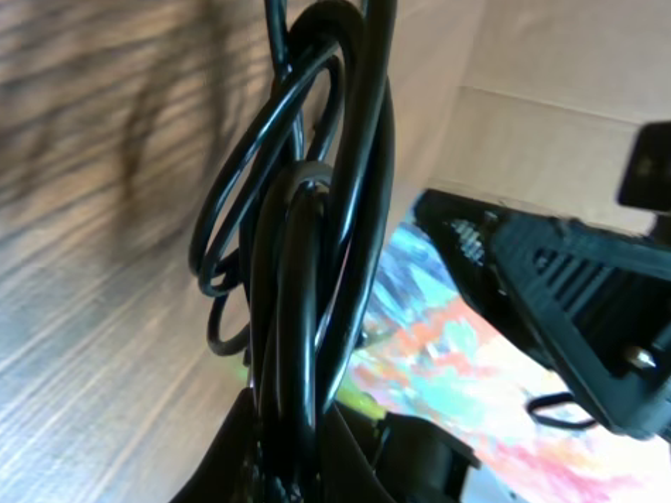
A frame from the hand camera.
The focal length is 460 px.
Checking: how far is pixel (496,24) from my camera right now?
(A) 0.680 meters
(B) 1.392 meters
(A)
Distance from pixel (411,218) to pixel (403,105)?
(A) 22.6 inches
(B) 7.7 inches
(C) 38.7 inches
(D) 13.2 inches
(A)
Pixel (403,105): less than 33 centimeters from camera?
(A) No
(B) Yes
(A)
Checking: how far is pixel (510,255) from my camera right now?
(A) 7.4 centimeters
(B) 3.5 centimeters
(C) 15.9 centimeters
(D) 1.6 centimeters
(C)
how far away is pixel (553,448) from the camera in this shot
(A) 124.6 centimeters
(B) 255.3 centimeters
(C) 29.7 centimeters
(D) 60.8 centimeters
(A)
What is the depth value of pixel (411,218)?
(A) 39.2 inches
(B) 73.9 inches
(A)
